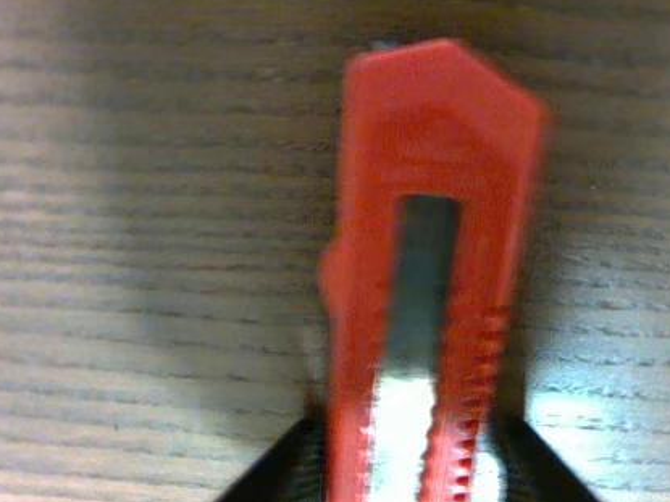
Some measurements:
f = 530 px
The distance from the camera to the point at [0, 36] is 8 cm.
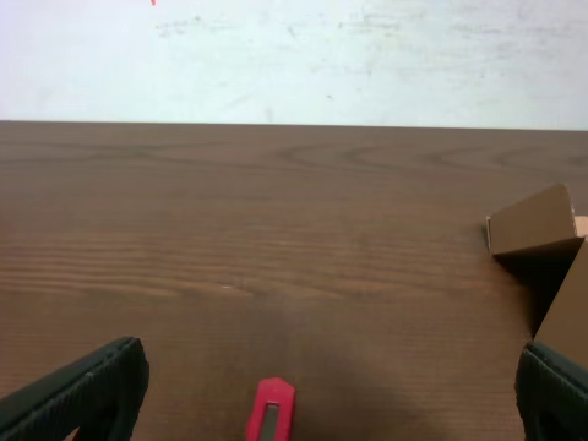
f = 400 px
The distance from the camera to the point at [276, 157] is 52 cm.
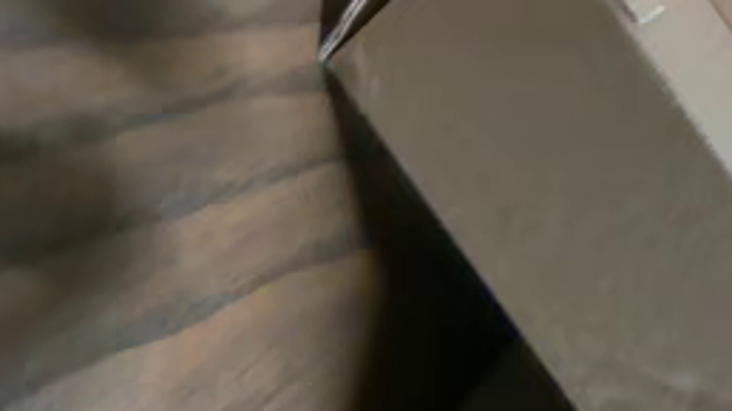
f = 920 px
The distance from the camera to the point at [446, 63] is 12 cm.
